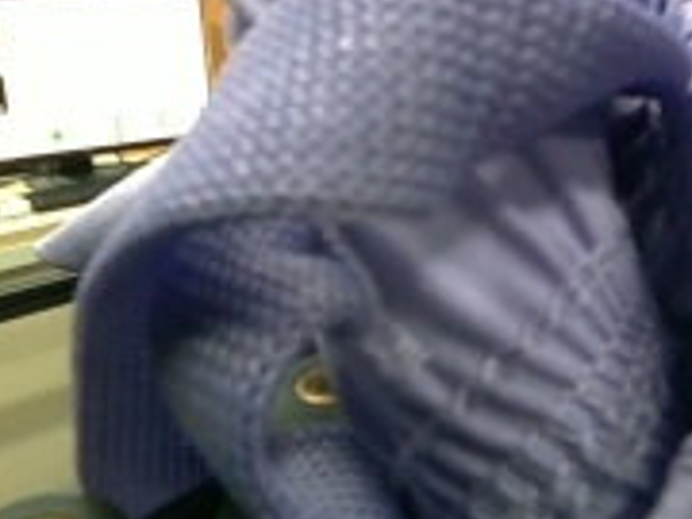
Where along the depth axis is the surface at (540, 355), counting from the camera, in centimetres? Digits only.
6
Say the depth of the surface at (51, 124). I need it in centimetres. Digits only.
183
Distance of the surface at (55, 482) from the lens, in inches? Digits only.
66
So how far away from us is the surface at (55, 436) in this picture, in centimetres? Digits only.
166
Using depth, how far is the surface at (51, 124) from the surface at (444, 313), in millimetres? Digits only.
1896
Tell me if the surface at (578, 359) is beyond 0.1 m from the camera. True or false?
False
